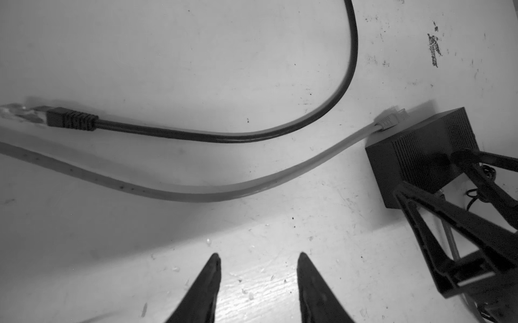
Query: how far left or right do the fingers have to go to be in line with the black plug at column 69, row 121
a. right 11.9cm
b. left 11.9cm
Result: b.
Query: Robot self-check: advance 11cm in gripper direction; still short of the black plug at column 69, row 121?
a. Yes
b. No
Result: b.
